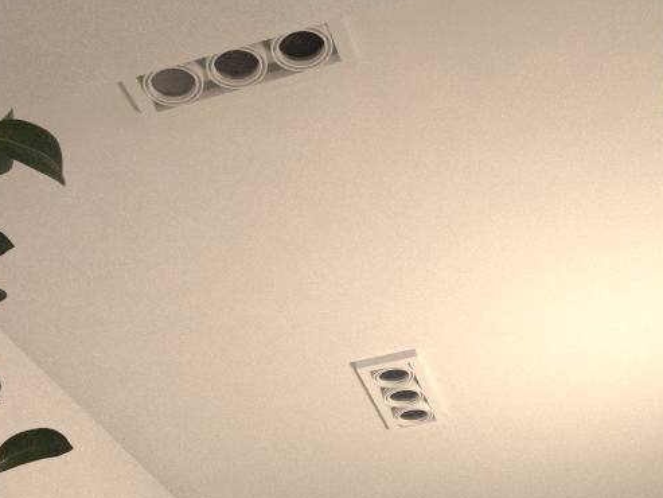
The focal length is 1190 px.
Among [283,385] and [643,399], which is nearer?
[283,385]

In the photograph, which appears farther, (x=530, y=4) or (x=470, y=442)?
(x=470, y=442)

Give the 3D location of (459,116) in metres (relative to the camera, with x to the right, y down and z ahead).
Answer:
(0.39, -0.40, 3.72)

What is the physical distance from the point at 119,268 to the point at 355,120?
3.52ft

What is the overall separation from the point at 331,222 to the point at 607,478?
8.91 ft

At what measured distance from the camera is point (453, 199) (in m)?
4.05

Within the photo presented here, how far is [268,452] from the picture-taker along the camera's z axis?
5501 mm

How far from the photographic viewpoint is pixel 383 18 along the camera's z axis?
3363mm

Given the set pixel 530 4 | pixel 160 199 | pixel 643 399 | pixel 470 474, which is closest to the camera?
pixel 530 4

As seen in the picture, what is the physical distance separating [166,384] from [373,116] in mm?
1750

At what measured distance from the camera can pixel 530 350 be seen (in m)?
4.92

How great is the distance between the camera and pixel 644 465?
595 cm

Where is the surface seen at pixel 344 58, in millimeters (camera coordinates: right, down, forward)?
(36, -530, 3426)

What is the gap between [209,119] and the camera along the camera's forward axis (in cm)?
363

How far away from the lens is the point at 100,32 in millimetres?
3141

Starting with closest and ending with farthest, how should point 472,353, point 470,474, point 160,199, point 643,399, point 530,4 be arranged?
point 530,4
point 160,199
point 472,353
point 643,399
point 470,474

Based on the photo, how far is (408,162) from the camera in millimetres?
3872

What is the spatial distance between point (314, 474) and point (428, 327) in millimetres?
1377

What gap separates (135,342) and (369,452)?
1481 mm

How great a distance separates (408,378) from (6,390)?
164 centimetres

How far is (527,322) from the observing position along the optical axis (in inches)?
186

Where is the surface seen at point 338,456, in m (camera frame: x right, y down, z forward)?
(0.03, 0.99, 5.60)

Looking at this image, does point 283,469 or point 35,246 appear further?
point 283,469
